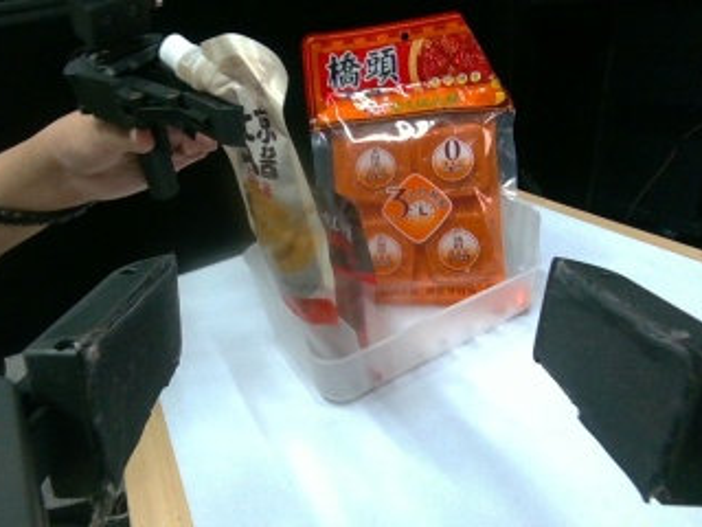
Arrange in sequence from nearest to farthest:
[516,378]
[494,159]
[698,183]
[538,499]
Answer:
[538,499]
[516,378]
[494,159]
[698,183]

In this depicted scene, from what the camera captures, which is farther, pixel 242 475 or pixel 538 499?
pixel 242 475

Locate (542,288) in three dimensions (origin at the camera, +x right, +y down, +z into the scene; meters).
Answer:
(0.181, 0.024, 0.471)

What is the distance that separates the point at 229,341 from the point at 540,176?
1451 millimetres

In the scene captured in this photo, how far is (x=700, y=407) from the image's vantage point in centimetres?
6.7

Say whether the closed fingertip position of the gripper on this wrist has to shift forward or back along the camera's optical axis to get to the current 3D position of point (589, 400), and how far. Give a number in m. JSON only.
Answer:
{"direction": "back", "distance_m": 0.026}

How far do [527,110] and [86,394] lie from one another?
1703mm

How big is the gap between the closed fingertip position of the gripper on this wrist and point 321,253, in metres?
0.149

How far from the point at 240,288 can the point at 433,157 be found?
10.25 inches

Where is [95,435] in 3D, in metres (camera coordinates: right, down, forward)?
(-0.035, 0.023, 0.062)

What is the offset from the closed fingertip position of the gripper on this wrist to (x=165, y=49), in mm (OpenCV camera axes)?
(-103, -126, 144)

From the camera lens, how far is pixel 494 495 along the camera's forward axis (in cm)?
29.5

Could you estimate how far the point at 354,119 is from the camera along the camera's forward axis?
1.453ft

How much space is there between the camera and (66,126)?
0.319 metres

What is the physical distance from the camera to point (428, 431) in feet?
1.119

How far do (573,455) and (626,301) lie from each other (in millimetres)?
278

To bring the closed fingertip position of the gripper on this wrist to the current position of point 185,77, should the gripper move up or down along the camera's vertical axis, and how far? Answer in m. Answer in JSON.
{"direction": "up", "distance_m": 0.108}

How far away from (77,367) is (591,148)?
1.684 meters

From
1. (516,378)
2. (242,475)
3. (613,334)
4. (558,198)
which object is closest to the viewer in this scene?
(613,334)

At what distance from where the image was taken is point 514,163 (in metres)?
0.437

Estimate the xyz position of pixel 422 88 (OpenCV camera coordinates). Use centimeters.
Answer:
(6.3, -15.8, 43.8)

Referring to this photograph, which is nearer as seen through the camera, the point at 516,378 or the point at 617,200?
the point at 516,378

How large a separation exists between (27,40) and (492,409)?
3.495 feet

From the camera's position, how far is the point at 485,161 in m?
0.431

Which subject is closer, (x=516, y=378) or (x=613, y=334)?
(x=613, y=334)

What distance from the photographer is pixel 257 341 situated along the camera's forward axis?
452 millimetres

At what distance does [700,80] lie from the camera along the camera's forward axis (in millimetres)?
1329
